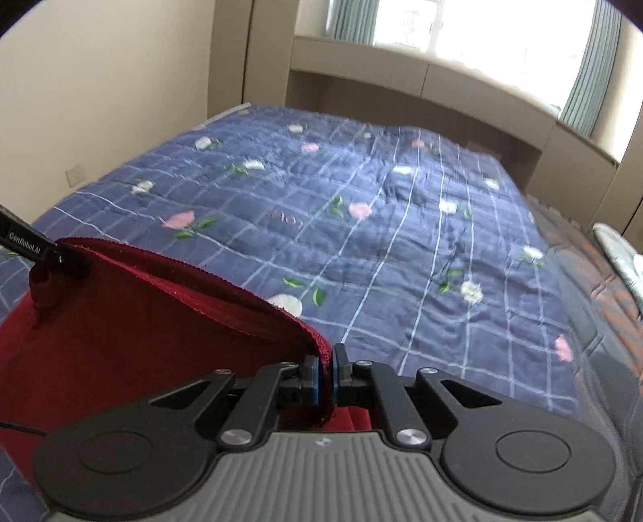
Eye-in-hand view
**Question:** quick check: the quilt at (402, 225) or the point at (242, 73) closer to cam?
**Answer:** That's the quilt at (402, 225).

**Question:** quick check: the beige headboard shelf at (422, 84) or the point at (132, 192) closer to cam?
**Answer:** That's the point at (132, 192).

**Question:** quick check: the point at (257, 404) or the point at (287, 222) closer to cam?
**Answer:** That's the point at (257, 404).

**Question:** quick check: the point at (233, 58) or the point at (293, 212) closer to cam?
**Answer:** That's the point at (293, 212).

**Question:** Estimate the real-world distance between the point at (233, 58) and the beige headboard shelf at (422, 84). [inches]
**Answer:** roughly 40 inches

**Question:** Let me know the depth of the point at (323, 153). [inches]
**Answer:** Somewhere near 27 inches.

